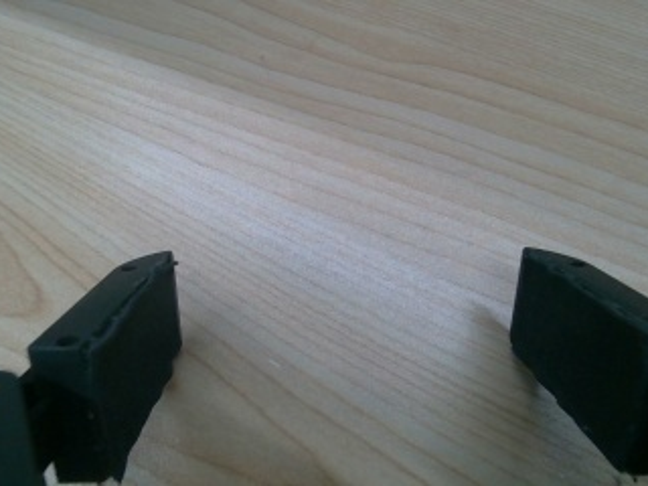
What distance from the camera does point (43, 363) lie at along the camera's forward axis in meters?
0.060

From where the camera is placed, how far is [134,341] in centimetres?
7.3

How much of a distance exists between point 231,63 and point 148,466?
14.6 cm

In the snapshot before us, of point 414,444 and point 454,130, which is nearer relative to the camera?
point 414,444

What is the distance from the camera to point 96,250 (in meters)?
0.139

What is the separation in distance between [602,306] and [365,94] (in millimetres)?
121

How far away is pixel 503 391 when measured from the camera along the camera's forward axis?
0.393 feet

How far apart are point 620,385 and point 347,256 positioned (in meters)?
0.081

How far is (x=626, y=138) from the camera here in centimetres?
16.0

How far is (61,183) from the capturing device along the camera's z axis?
0.150 metres

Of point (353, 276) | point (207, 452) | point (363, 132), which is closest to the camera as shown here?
point (207, 452)

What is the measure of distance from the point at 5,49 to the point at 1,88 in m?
0.023

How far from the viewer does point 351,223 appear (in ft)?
0.470

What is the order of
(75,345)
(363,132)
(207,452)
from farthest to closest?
1. (363,132)
2. (207,452)
3. (75,345)

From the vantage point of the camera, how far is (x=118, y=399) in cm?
6.7

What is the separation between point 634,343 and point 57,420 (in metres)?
0.086

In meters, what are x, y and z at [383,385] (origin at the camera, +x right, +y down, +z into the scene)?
(0.016, 0.039, 0.120)

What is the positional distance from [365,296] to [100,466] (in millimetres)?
83

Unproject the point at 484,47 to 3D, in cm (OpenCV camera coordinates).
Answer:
(6.6, -8.0, 18.2)

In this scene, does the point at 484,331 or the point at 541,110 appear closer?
the point at 484,331

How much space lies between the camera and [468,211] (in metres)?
0.145

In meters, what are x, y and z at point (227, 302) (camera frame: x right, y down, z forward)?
(-0.029, 0.018, 0.131)
